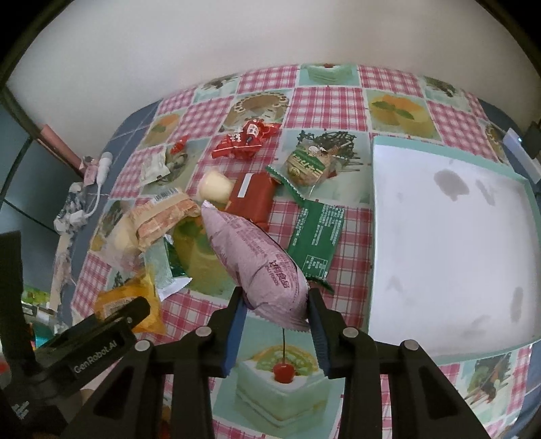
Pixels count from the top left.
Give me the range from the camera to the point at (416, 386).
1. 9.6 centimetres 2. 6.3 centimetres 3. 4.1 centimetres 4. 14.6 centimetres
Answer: 3. 4.1 centimetres
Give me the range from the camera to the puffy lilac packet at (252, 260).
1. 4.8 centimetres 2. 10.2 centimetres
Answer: 2. 10.2 centimetres
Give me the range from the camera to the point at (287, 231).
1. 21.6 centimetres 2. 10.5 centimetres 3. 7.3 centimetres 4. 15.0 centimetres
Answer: 1. 21.6 centimetres
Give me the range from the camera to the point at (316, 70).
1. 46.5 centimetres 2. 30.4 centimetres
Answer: 2. 30.4 centimetres
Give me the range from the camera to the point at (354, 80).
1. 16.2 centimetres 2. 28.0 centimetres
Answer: 2. 28.0 centimetres
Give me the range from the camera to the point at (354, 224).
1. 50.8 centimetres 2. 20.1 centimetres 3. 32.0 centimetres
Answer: 2. 20.1 centimetres
